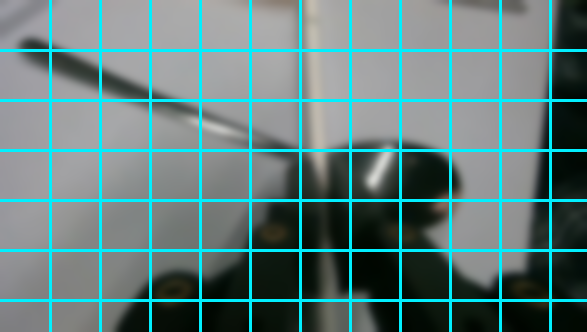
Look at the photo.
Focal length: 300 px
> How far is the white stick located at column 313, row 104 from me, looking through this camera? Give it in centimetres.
approximately 13.5 cm
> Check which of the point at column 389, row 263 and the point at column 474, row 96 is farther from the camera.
the point at column 474, row 96
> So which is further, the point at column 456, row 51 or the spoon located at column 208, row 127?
the point at column 456, row 51
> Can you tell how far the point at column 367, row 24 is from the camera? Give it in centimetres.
approximately 16.6 cm
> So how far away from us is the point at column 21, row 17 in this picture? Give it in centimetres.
approximately 14.2 cm
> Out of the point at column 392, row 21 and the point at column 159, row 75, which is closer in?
the point at column 159, row 75
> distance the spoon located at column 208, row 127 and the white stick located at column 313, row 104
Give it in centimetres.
approximately 4.7 cm
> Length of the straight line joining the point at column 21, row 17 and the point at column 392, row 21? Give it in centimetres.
approximately 18.7 cm
